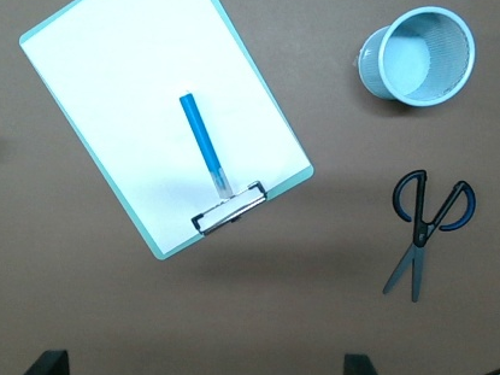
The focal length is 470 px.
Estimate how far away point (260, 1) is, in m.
0.52
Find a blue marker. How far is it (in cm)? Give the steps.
Position in the image: (188, 104)
Endpoints: (185, 96), (227, 198)
Size in the image = sqrt((227 - 185)**2 + (198 - 96)**2) = 110 px
Actual size ~ 12.9 cm
Distance from the camera = focal length * actual size / size in the image = 470 * 12.9 / 110 = 55.1 cm
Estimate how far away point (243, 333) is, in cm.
59.7
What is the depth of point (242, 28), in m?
0.53
